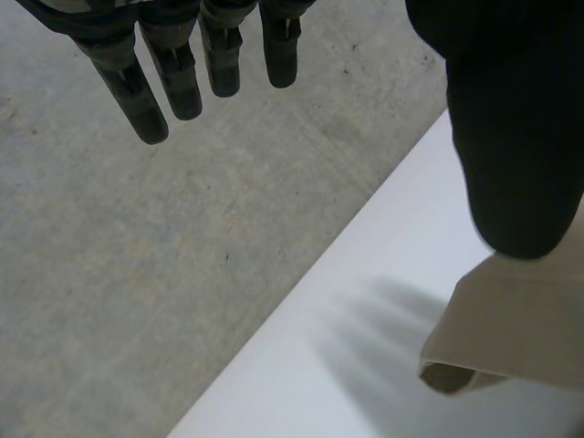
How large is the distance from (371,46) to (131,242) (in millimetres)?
435

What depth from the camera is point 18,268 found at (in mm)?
427

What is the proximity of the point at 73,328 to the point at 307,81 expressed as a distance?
449 mm

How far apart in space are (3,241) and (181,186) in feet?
0.70

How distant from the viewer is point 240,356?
478mm

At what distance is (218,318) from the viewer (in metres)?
0.49

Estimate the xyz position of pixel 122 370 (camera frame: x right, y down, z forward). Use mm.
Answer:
(-221, 193, 462)

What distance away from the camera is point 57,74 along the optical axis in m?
0.43

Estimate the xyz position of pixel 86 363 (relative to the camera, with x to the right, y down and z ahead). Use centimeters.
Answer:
(-26.2, 18.0, 45.1)

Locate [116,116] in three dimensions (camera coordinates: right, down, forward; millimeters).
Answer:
(-221, -132, 445)

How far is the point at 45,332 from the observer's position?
0.44 metres

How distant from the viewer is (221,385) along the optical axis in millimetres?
456

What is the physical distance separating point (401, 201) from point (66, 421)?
506 millimetres

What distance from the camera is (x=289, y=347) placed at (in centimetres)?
38.8

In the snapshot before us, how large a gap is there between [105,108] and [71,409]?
382mm

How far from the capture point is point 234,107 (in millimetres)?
480

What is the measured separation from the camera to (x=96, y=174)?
1.453ft

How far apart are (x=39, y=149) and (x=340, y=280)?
15.44 inches
